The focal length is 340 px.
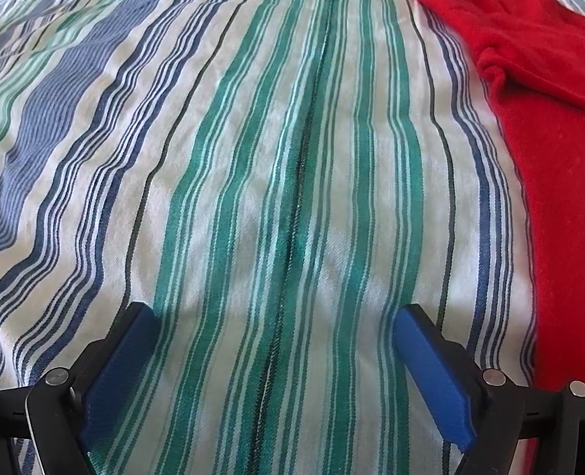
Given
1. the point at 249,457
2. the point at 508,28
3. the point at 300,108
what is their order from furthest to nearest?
1. the point at 508,28
2. the point at 300,108
3. the point at 249,457

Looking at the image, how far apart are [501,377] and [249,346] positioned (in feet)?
0.24

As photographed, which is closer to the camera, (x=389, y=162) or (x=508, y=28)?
(x=389, y=162)

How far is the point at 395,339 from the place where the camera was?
102mm

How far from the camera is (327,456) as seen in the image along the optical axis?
8.2cm

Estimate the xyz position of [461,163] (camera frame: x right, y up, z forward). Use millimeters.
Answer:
(71, 30, 126)

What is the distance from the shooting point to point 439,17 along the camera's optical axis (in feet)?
0.61

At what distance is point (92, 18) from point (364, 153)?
24.2 cm

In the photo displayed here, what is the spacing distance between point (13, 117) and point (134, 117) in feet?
0.32

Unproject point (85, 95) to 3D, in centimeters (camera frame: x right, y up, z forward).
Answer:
(-11.0, 7.5, 14.4)

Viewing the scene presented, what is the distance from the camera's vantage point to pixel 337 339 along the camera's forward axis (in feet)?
0.33

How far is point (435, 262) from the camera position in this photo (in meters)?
0.11

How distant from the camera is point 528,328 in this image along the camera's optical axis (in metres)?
0.10

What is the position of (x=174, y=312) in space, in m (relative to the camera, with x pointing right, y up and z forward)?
(-0.038, -0.025, 0.104)

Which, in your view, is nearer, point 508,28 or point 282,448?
point 282,448

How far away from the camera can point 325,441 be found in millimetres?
84

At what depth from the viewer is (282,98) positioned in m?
0.14

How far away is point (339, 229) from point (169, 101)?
0.10 metres

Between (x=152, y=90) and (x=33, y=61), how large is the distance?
5.47 inches

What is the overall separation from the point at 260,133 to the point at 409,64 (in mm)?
94

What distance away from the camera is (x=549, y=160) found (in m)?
0.12

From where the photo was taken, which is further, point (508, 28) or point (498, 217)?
point (508, 28)

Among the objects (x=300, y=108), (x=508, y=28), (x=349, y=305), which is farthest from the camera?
(x=508, y=28)
